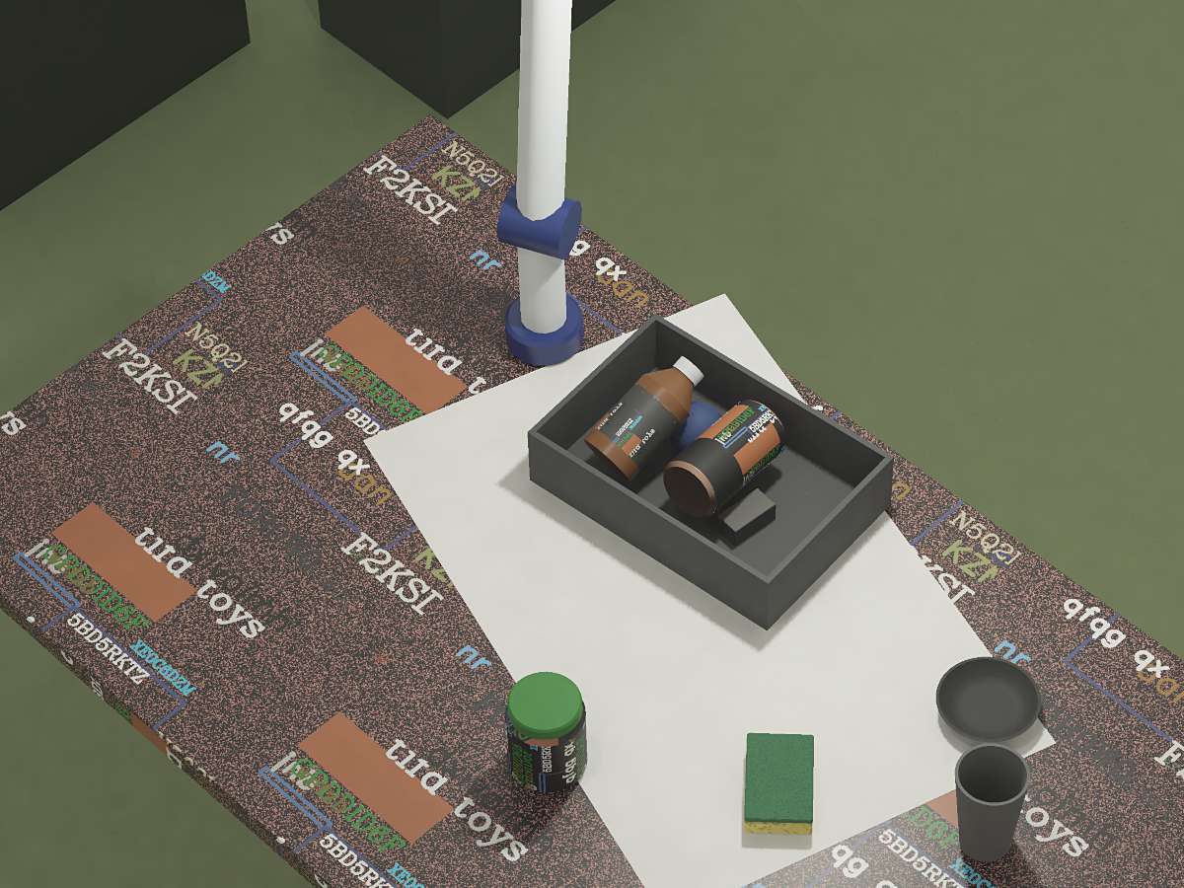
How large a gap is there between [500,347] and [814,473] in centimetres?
36.1

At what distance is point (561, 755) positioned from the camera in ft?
11.159

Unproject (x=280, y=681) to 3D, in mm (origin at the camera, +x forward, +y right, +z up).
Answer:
(3538, -298, -227)

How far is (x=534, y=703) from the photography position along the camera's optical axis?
3392mm

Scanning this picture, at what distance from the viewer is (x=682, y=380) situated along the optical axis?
143.08 inches

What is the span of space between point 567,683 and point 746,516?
12.36 inches

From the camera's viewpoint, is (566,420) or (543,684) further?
(566,420)

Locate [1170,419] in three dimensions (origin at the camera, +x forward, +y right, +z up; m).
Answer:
(4.805, 0.753, 0.031)

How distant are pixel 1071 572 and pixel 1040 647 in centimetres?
111.7

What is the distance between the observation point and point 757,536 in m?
3.635

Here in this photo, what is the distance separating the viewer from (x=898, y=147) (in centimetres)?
512.8

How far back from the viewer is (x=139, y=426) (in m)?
3.744

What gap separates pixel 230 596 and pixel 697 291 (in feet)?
4.887

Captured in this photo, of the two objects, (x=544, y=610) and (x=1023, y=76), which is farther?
(x=1023, y=76)

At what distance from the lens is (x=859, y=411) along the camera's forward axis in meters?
4.824

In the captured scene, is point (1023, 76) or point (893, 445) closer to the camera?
point (893, 445)

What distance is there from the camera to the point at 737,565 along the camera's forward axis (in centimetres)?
352.4
